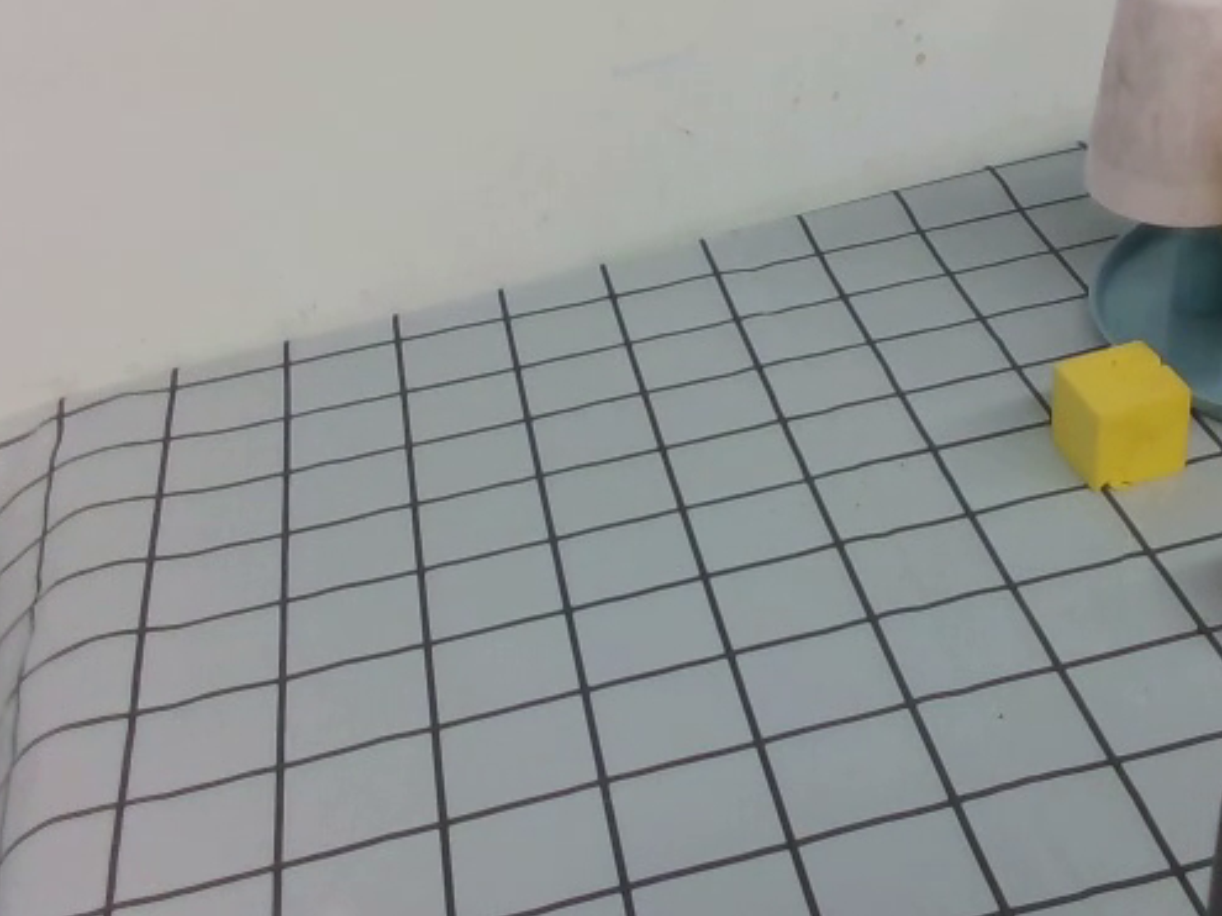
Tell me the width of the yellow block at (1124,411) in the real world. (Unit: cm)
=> 5.0 centimetres
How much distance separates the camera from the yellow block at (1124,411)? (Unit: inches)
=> 20.5 inches
